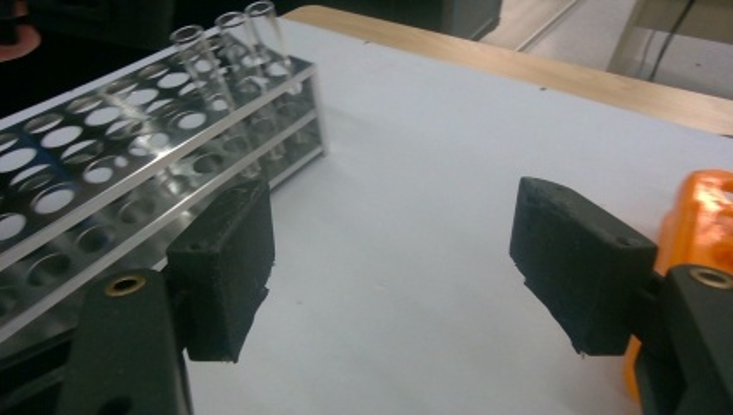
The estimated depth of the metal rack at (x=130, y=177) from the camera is 17.7 cm.
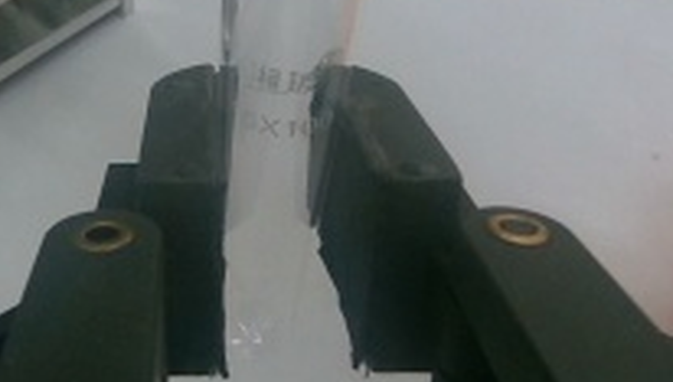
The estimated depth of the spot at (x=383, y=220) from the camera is 8.0 cm.
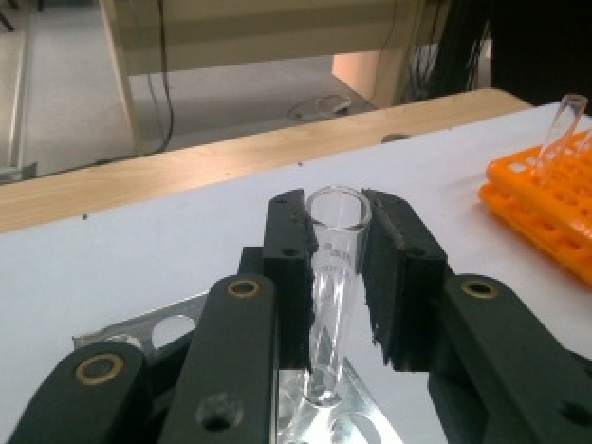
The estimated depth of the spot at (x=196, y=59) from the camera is 140.9 cm.
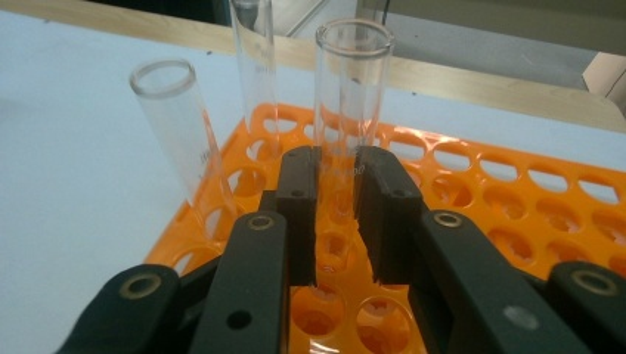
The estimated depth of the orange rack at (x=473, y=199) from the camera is 14.1 cm.
